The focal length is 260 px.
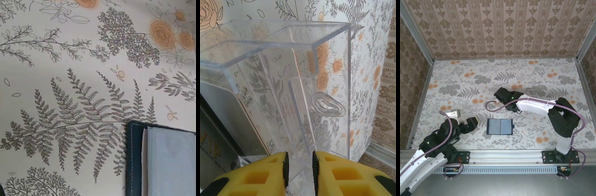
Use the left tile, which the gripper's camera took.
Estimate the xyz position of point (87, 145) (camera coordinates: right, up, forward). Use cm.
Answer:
(-0.9, -4.1, 23.0)

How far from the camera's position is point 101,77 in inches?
10.13

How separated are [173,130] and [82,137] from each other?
0.098 meters

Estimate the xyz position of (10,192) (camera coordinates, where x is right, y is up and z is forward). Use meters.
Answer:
(-0.061, -0.067, 0.193)

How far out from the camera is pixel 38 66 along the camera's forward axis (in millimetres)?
231

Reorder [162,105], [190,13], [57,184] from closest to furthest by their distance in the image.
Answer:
1. [57,184]
2. [162,105]
3. [190,13]

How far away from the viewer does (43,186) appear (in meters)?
0.204

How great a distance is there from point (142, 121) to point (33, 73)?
115 mm

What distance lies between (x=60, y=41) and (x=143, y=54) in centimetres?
9.7

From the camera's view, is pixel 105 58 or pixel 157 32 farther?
pixel 157 32

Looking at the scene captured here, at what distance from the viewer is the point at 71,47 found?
25.3cm

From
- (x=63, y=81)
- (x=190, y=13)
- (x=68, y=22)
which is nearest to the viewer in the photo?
(x=63, y=81)

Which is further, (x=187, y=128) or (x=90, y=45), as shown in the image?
(x=187, y=128)

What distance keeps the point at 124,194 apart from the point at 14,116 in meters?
0.115

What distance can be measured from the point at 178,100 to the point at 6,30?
0.192 m

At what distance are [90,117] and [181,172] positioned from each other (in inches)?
4.20

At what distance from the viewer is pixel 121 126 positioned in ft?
0.828

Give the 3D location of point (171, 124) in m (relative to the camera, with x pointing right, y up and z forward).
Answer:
(0.081, -0.029, 0.283)

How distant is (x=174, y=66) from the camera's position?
312 millimetres

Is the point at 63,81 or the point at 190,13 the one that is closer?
the point at 63,81

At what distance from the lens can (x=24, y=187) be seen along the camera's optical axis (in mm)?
198

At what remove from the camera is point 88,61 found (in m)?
0.256

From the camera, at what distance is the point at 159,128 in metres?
0.259
